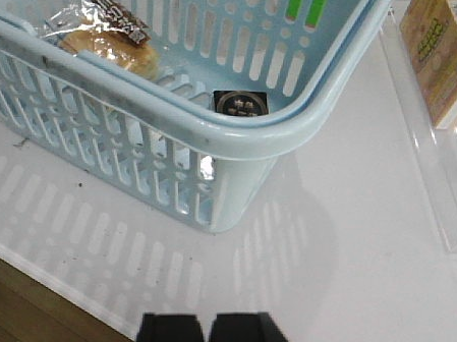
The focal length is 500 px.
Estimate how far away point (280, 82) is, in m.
0.492
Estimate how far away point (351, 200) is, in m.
0.480
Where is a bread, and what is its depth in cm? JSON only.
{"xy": [104, 35], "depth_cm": 48.2}
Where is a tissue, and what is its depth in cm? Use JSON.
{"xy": [239, 105], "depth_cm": 48.3}
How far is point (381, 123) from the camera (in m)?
0.529
